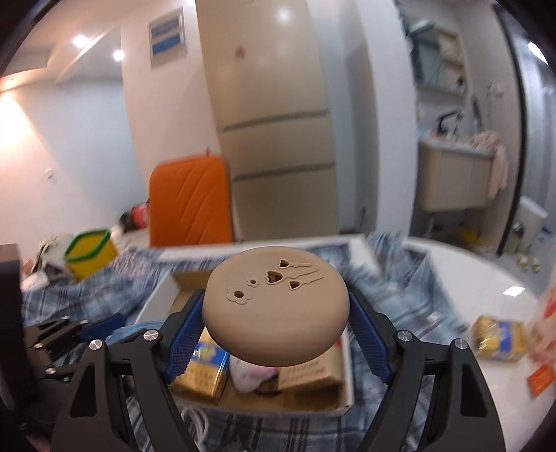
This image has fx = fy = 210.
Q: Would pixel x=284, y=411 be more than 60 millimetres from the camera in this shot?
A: yes
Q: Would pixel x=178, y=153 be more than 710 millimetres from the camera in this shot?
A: yes
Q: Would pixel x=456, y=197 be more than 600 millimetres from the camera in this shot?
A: yes
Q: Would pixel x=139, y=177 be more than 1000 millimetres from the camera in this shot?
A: yes
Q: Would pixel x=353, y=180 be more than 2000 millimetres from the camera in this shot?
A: no
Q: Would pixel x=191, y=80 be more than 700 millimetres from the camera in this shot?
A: yes
